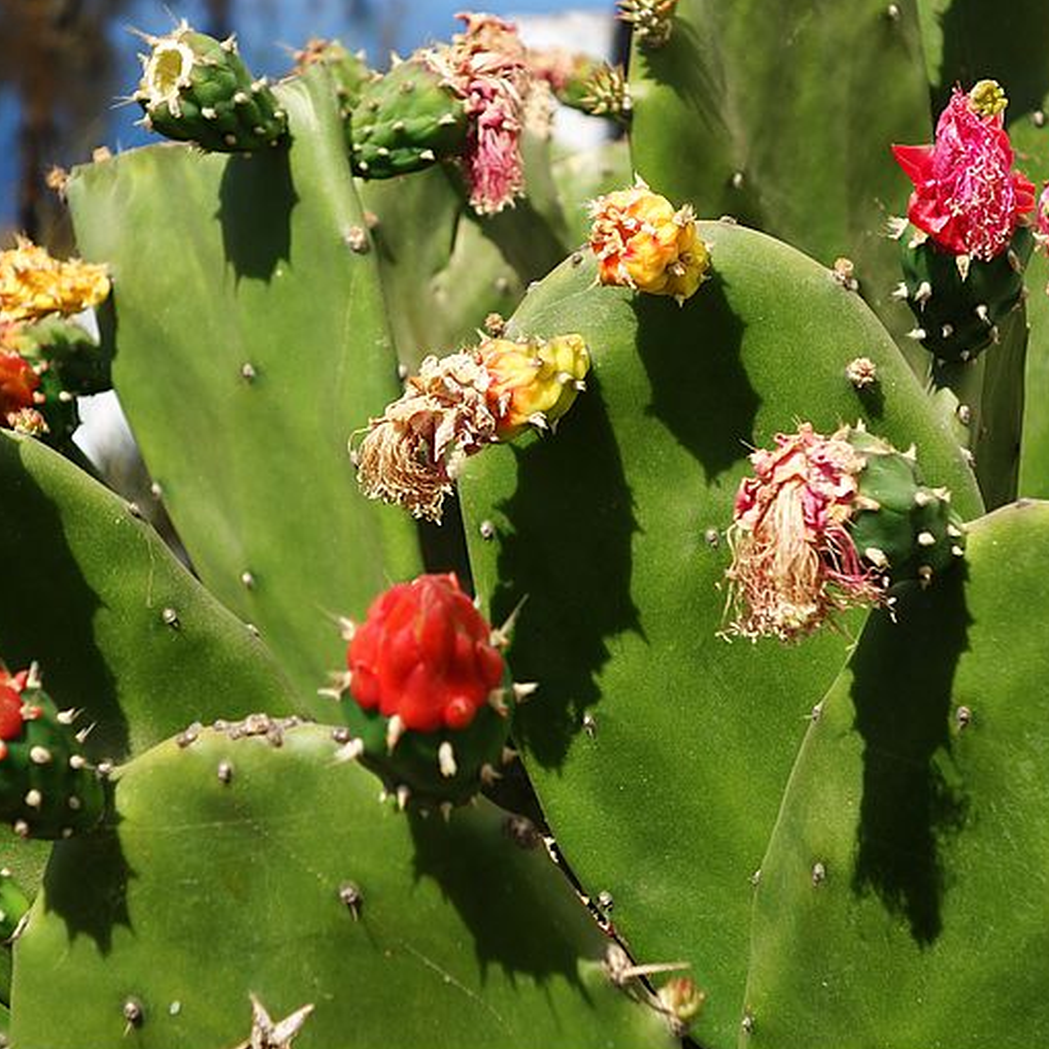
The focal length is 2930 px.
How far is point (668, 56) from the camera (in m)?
0.924
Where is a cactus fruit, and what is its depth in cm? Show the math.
Position in the image: (963, 225)
Edge pixels: (955, 359), (979, 83)
Span in the image = sqrt((979 - 955)**2 + (359 - 83)**2) = 277 px
Actual span ~ 7.4 cm
Depth = focal length * actual span / span in the image = 2930 * 7.4 / 277 = 78.3 cm
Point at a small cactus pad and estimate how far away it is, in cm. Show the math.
Position in the image: (664, 580)
Edge pixels: (633, 944), (720, 227)
Span in the image = sqrt((720 - 633)**2 + (944 - 227)**2) = 722 px
Actual span ~ 19.7 cm
Depth = focal length * actual span / span in the image = 2930 * 19.7 / 722 = 79.9 cm
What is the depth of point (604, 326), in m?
0.790
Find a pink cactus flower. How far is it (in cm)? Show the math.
Position in the image: (798, 538)
Edge pixels: (782, 639), (810, 425)
Span in the image = sqrt((810 - 782)**2 + (639 - 425)**2) = 216 px
Actual span ~ 5.2 cm
Depth = focal length * actual span / span in the image = 2930 * 5.2 / 216 = 70.5 cm
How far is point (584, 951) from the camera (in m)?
0.720
